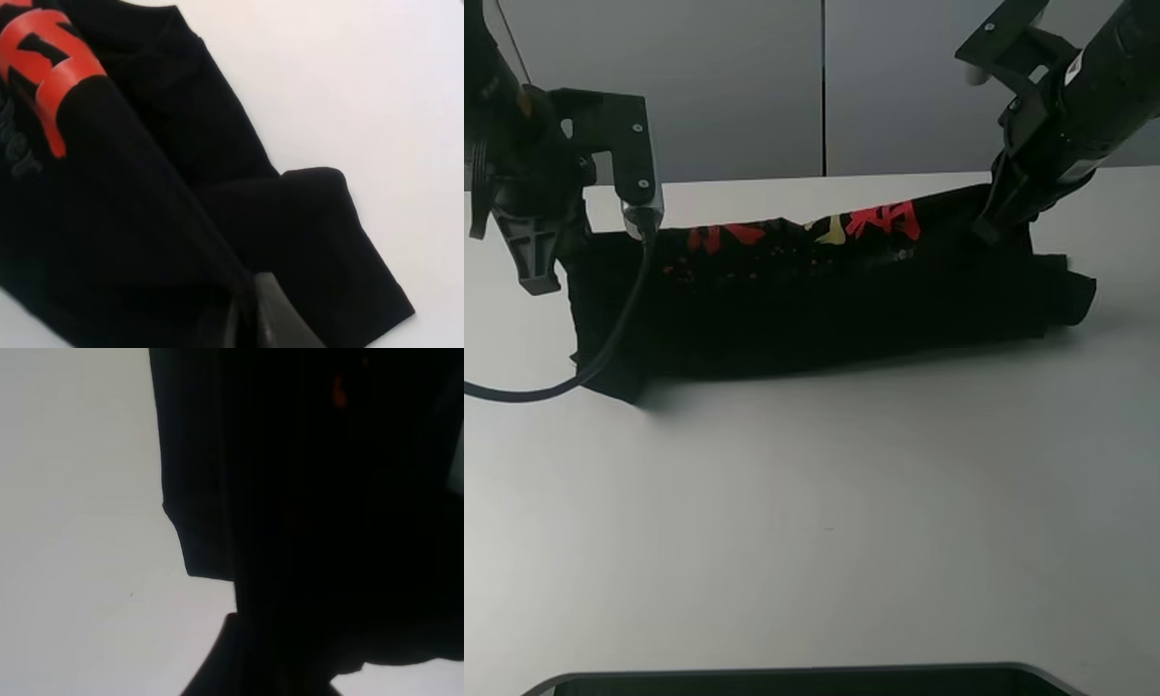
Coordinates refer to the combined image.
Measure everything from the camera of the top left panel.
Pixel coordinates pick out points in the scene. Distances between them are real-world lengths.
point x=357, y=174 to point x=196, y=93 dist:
11.6 cm
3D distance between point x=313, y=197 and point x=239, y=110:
7.0 cm
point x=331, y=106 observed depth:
28.5 cm
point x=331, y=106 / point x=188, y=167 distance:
10.1 cm
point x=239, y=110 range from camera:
26.9 cm
